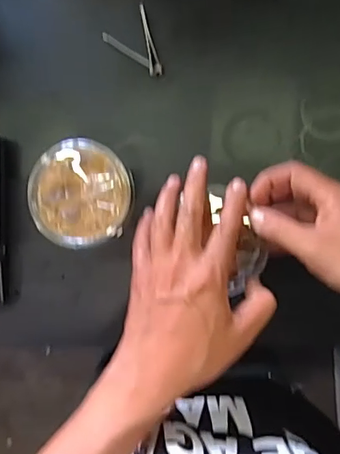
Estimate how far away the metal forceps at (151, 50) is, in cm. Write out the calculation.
Endpoints: (139, 3), (160, 76)
Actual span ~ 8.4 cm
Span in the image = sqrt((160 - 139)**2 + (76 - 3)**2) = 76 px
Focal length ~ 470 px
Distance from the camera = focal length * actual span / span in the image = 470 * 8.4 / 76 = 51.9 cm
